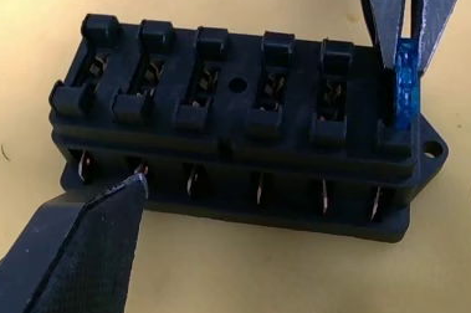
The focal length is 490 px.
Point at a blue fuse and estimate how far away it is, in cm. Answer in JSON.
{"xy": [406, 60], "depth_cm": 11.5}
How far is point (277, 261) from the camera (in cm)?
13.6
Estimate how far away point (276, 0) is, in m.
0.19
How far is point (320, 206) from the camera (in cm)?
13.3
